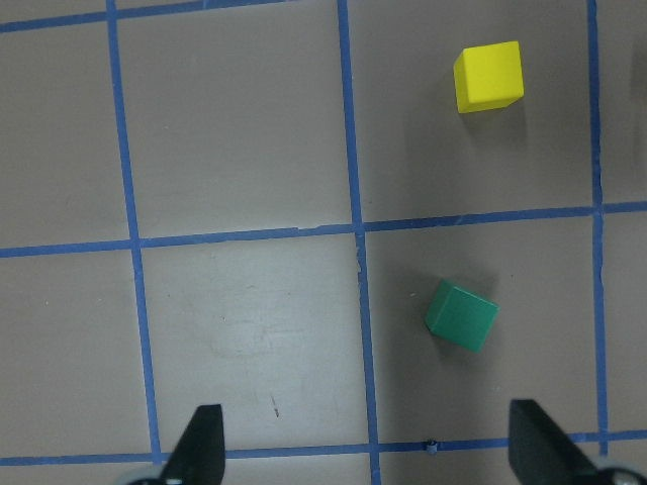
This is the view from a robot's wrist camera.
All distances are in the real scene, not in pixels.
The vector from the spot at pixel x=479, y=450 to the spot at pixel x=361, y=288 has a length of 8.4 in.
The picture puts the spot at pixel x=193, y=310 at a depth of 19.8 in.
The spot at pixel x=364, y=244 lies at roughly 19.2 in from the camera.
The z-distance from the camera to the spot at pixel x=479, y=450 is 19.6 in.
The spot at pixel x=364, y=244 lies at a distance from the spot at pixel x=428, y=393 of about 6.8 in.
